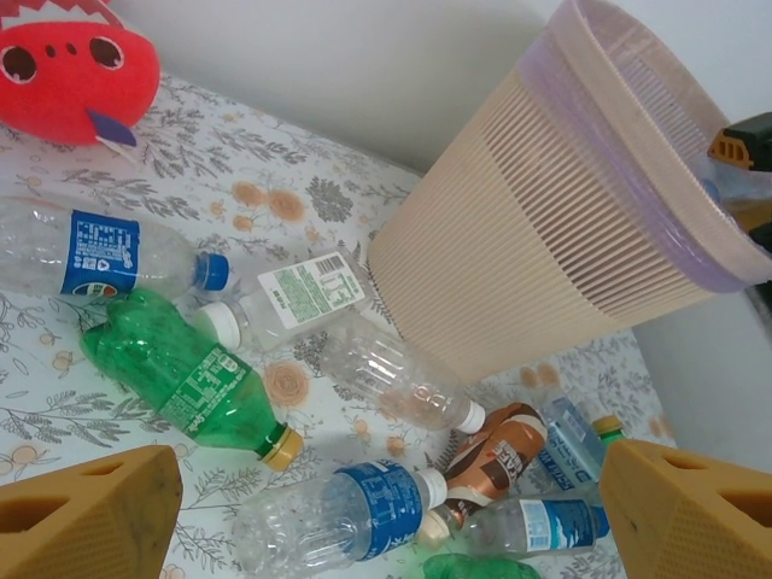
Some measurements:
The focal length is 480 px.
Tap the brown bottle located at column 501, row 446 on its side nearest the blue-banded bottle located at column 103, row 253. Does it scoot right or left as the camera sees it?

right

Is the statement 'the green bottle located at column 181, row 369 is to the right of the gripper, as the camera sees it' true or false?

false

Suppose the image is rotated 180 degrees. Which of the red fish plush located at column 72, row 60 or the brown bottle located at column 501, row 446 would end up nearer the bottom edge?

the red fish plush

Sliding the red fish plush located at column 72, row 60 straight sideways out of the frame, which way is the longer trip, right or left?

right

Which direction, left or right from the camera's perspective, does the brown bottle located at column 501, row 446 travel if someone pushes it directly toward the green bottle located at column 181, row 369?

left

Which image direction, left or right, takes a centred tool toward the blue-banded bottle located at column 103, row 253?

left

